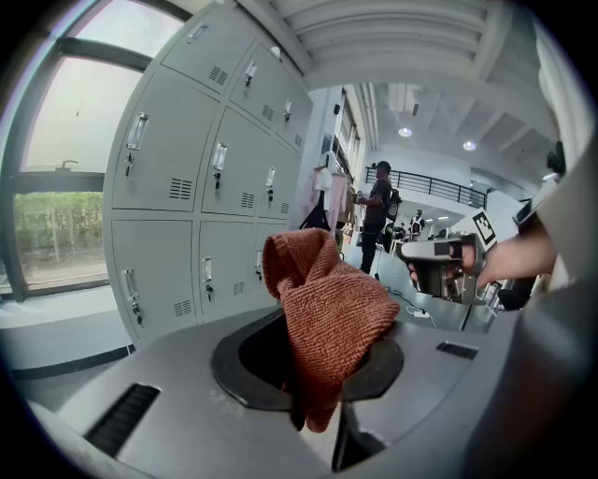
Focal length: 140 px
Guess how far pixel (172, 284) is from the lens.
Its depth is about 35.6 centimetres.
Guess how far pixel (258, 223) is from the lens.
Its depth is about 63.3 centimetres.
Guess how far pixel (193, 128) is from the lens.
Its depth is about 29.9 centimetres.
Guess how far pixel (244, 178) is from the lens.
Its depth is about 51.1 centimetres.
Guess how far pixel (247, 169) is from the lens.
Its depth is about 51.0 centimetres.
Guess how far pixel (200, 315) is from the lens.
Its depth is about 45.9 centimetres.
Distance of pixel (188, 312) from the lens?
Depth: 41.4 centimetres.
